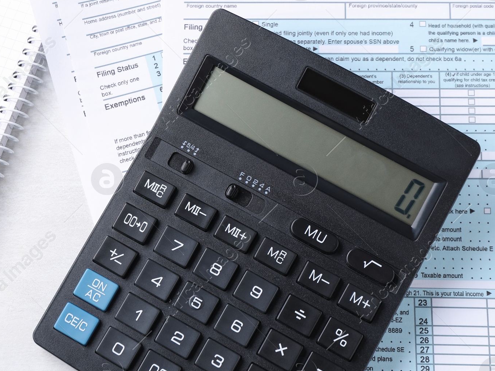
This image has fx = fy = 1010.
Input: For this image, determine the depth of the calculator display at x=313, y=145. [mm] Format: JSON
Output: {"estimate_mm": 510}
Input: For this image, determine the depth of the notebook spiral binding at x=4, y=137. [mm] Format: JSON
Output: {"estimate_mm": 556}
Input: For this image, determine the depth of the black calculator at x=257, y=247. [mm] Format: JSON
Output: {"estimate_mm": 503}
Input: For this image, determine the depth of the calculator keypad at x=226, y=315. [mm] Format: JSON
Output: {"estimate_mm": 497}
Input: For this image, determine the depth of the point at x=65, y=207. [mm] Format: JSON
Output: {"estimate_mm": 556}
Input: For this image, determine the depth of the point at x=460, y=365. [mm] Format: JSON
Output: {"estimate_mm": 528}
